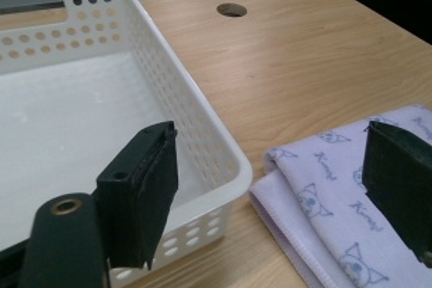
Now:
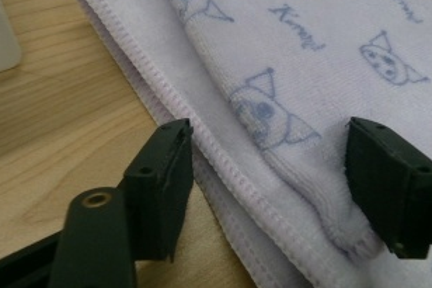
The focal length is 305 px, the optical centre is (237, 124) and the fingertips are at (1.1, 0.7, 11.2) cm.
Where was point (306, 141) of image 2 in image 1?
[380, 282]
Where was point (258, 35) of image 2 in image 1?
[347, 219]
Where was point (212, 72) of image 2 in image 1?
[328, 246]
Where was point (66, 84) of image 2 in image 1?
[247, 244]
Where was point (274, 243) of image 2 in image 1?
out of view
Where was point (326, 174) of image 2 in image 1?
out of view
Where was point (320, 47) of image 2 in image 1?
[380, 229]
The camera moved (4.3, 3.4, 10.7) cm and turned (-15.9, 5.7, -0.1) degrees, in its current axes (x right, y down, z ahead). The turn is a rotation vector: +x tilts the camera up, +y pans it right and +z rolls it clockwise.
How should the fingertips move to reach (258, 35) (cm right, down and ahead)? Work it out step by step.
Match in image 1: (347, 219)
Lens distortion: small
With the camera's turn undone = (347, 219) rotated by (15.9, -5.7, 0.1) degrees = (310, 130)
Parallax in y = 130 - 35 = 95 px
Pixels from centre = 130 - 124 = 6 px
Depth = (focal length * move down - pixels from centre * move ahead) / parallax = (305 * 3.4 - 6 * 10.7) / 95 = (1037 - 64.2) / 95 = 972.8 / 95 = 10.2 cm
Right of the camera = (x - centre x) * depth / focal length = (258 - 237) * 10.2 / 305 = 0.7 cm
Down from the camera = (y - centre y) * depth / focal length = (35 - 124) * 10.2 / 305 = -3.0 cm
Offset = (right, down, depth) - fingertips = (0.7, -3.0, 10.2) - (1.1, 0.7, 11.2) = (-0.4, -3.7, -1.0) cm
Between the fingers? no
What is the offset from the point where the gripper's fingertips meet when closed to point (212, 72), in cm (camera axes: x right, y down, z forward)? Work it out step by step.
Match in image 1: (328, 246)
Lens distortion: small
With the camera's turn undone = (328, 246) rotated by (15.9, -5.7, 0.1) degrees = (291, 154)
Parallax in y = 154 - 72 = 82 px
Pixels from centre = 154 - 124 = 30 px
Depth = (focal length * move down - pixels from centre * move ahead) / parallax = (305 * 3.4 - 30 * 10.7) / 82 = (1037 - 321) / 82 = 716 / 82 = 8.7 cm
Right of the camera = (x - centre x) * depth / focal length = (212 - 237) * 8.7 / 305 = -0.7 cm
Down from the camera = (y - centre y) * depth / focal length = (72 - 124) * 8.7 / 305 = -1.5 cm
Offset = (right, down, depth) - fingertips = (-0.7, -1.5, 8.7) - (1.1, 0.7, 11.2) = (-1.8, -2.2, -2.5) cm
Between the fingers? no
